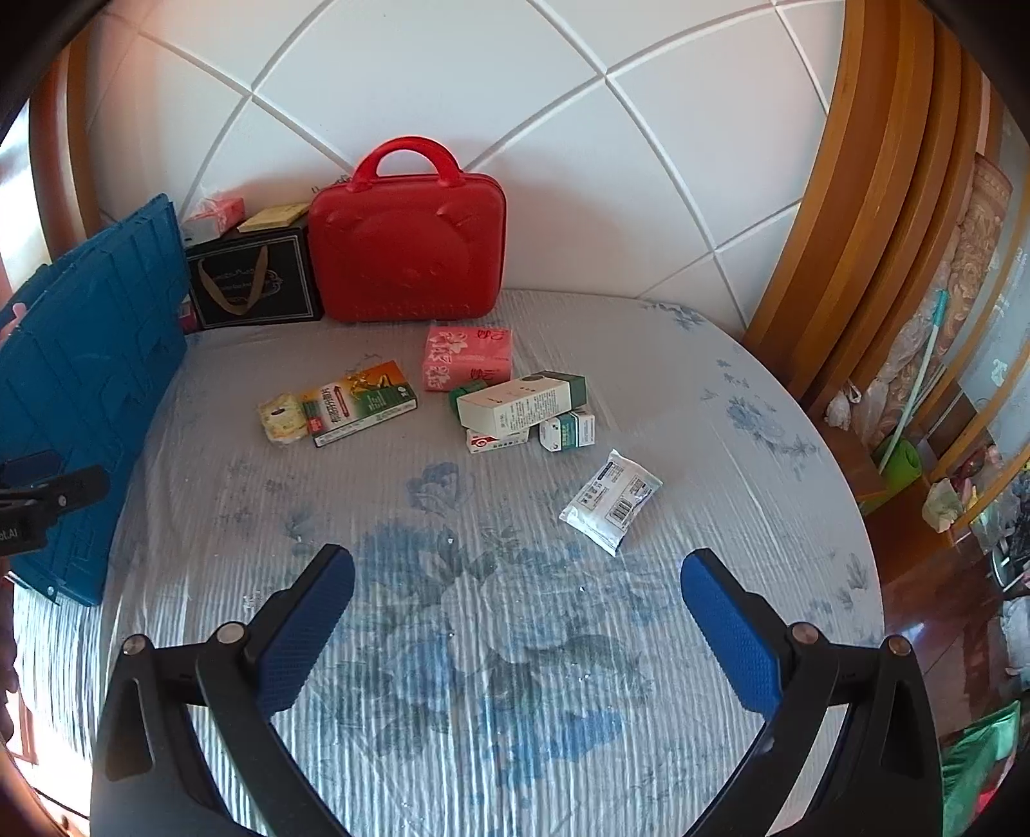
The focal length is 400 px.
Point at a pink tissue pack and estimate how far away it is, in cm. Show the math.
Location: (467, 358)
Endpoints: (422, 359), (512, 359)
Apparent size = 512 - 422 = 90 px
Actual size ≈ 11.6 cm
Distance from the camera = focal length · actual size / apparent size = 400 · 11.6 / 90 = 51.6 cm
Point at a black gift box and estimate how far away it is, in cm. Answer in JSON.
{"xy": [255, 279], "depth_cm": 52.0}
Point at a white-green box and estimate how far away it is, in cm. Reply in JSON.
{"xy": [521, 402], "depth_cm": 42.4}
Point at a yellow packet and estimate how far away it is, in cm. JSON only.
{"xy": [281, 419], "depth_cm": 44.0}
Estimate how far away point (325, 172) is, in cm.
51.4
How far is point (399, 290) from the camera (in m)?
0.54
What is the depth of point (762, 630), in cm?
6.7
